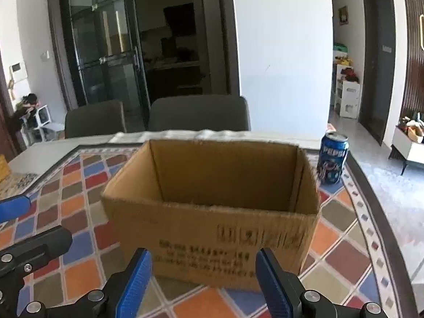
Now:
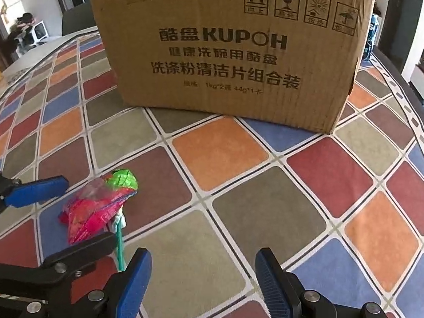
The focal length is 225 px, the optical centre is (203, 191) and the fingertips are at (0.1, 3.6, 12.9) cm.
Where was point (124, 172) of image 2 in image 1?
out of view
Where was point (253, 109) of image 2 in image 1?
[229, 284]
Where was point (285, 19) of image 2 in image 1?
[248, 245]
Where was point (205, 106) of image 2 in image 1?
[195, 280]
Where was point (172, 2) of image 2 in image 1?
[165, 228]
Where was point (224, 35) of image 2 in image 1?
[205, 251]
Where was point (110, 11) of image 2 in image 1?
[118, 218]
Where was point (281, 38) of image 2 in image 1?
[245, 254]
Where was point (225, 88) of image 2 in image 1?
[208, 275]
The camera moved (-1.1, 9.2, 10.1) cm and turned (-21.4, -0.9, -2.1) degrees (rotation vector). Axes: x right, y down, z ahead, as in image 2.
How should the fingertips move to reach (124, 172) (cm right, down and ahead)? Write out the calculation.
In image 1: out of view, so can't triangulate
Depth by eye ≈ 16.2 cm
Right of the camera ≈ -6.0 cm
Down from the camera ≈ -1.5 cm
From the fingertips = (right, down, depth) - fingertips = (-6.0, -1.5, 16.2) - (0.1, 3.6, 12.9) = (-6.1, -5.1, 3.3) cm
Between the fingers? no
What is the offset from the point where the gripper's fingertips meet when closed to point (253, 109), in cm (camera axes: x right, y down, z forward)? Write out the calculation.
In image 1: (229, 284)
Lens distortion: too large to triangulate
Depth by eye ≈ 19.7 cm
Right of the camera ≈ 4.6 cm
Down from the camera ≈ -7.7 cm
From the fingertips = (right, down, depth) - fingertips = (4.6, -7.7, 19.7) - (0.1, 3.6, 12.9) = (4.5, -11.3, 6.8) cm
Between the fingers? no
